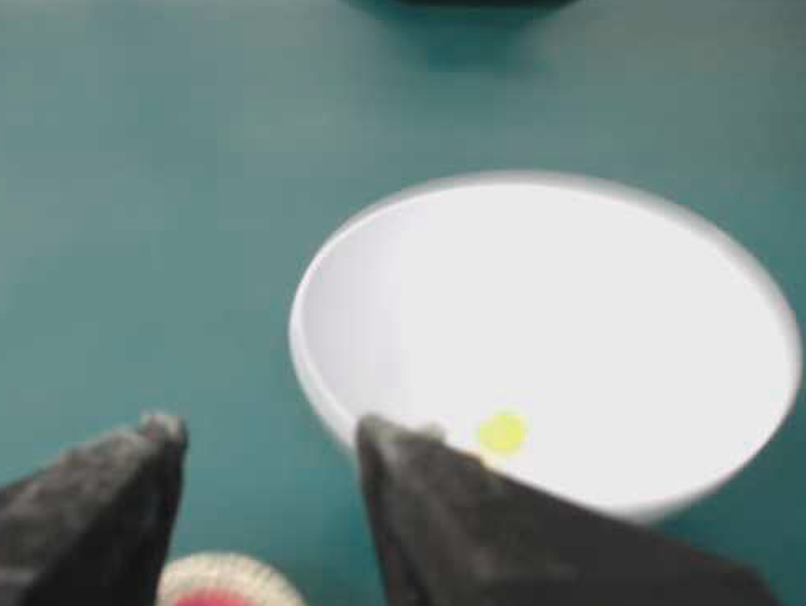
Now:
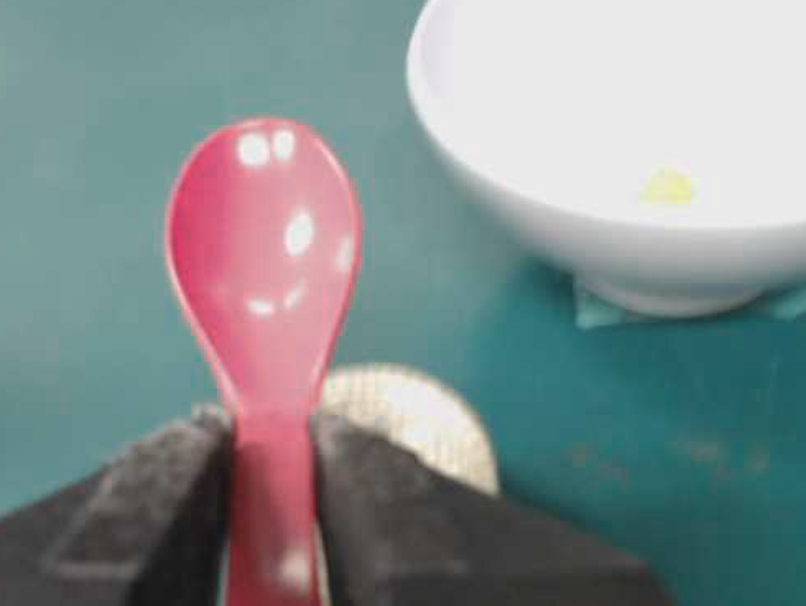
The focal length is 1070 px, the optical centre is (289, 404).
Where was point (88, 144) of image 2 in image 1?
[31, 273]
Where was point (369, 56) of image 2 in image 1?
[293, 232]
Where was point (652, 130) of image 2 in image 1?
[506, 367]
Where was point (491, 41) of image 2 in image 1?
[379, 276]
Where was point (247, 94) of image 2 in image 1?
[180, 250]
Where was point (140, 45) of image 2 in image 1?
[95, 180]
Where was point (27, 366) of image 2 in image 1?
out of view
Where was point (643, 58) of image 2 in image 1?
[510, 302]
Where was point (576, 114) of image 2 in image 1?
[445, 342]
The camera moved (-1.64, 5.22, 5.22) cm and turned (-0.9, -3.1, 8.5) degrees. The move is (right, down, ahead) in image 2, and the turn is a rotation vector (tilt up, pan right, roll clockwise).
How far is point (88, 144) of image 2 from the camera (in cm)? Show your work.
In image 1: (31, 273)
Lens distortion: small
Without the rotation = (31, 273) rotated by (0.9, 3.1, -8.5) degrees = (73, 293)
Disparity in y = 293 − 144 = 149 px
Pixels from centre = 293 − 404 = -111 px
Depth = (focal length × move down − pixels from centre × move ahead) / disparity = (1070 × 5.22 − (-111) × 5.22) / 149 = (5585.4 − (-579.42)) / 149 = 6164.82 / 149 = 41.4 cm
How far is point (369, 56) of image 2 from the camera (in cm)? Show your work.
In image 1: (293, 232)
Lens distortion: small
Without the rotation = (293, 232) rotated by (0.9, 3.1, -8.5) degrees = (324, 212)
Disparity in y = 212 − 56 = 156 px
Pixels from centre = 212 − 404 = -192 px
Depth = (focal length × move down − pixels from centre × move ahead) / disparity = (1070 × 5.22 − (-192) × 5.22) / 156 = (5585.4 − (-1002.24)) / 156 = 6587.64 / 156 = 42.2 cm
